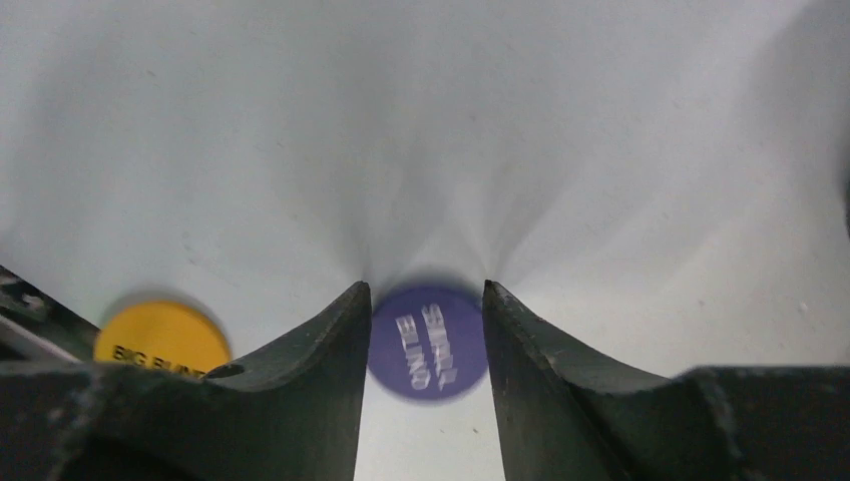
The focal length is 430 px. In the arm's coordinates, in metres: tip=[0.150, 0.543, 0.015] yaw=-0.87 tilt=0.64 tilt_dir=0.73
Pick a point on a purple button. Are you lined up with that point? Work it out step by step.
Purple button: at (426, 348)
Where the gripper would land if lowered straight down: (427, 291)
Error right in the image ≈ 0.000 m
Error up in the image ≈ -0.018 m
Image right, in the arm's axes = (cos(yaw), sin(yaw)) = (cos(-0.87), sin(-0.87)) = (0.645, -0.764)
Image up, in the arm's axes = (-sin(yaw), cos(yaw)) = (0.764, 0.645)
Move = error right × image right + error up × image up = 0.000 × (0.645, -0.764) + (-0.018) × (0.764, 0.645) = (-0.014, -0.012) m
New position = tip + move = (0.150, 0.543) + (-0.014, -0.012) = (0.136, 0.531) m
Distance to move = √((-0.014)² + (-0.012)²) = 0.018 m
Lined up (within 0.02 m)? 0.018 < 0.02, so yes
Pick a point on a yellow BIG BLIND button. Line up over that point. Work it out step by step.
Yellow BIG BLIND button: at (160, 336)
Where the gripper would land if lowered straight down: (427, 291)
Error right in the image ≈ -0.093 m
Error up in the image ≈ -0.016 m
Image right, in the arm's axes = (cos(yaw), sin(yaw)) = (cos(-0.87), sin(-0.87)) = (0.645, -0.764)
Image up, in the arm's axes = (-sin(yaw), cos(yaw)) = (0.764, 0.645)
Move = error right × image right + error up × image up = -0.093 × (0.645, -0.764) + (-0.016) × (0.764, 0.645) = (-0.072, 0.061) m
New position = tip + move = (0.150, 0.543) + (-0.072, 0.061) = (0.078, 0.604) m
Distance to move = √((-0.072)² + 0.061²) = 0.094 m
Lined up already (within 0.02 m)? 0.094 ≥ 0.02, so no
